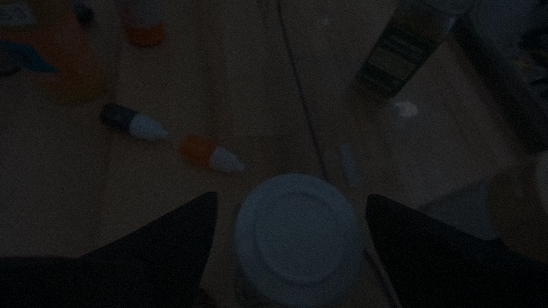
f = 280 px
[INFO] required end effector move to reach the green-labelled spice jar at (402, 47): Right by 9.2 centimeters, up by 5.9 centimeters and forward by 13.7 centimeters.
